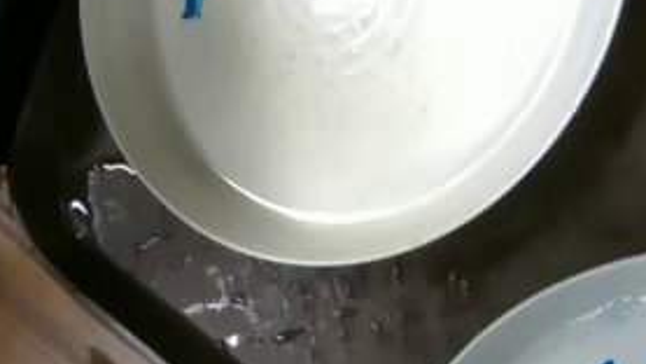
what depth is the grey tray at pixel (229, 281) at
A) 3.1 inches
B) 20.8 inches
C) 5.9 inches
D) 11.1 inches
D
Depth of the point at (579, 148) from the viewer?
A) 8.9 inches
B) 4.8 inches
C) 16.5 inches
A
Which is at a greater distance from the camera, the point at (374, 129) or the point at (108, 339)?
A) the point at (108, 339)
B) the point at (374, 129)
A
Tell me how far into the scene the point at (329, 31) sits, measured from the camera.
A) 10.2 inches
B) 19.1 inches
A
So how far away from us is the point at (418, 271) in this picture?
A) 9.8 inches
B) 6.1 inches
A
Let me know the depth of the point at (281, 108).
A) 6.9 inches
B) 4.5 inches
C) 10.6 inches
C
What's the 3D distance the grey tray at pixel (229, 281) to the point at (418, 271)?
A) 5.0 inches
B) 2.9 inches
B
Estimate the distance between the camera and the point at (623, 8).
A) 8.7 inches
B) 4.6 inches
A
